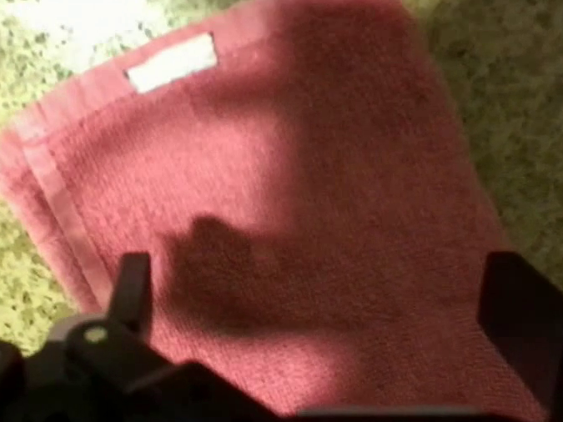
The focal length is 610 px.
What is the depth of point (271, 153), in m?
0.211
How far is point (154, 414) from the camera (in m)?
0.090
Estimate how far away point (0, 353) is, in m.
0.106
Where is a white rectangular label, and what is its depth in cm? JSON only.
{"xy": [173, 63], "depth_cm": 20.2}
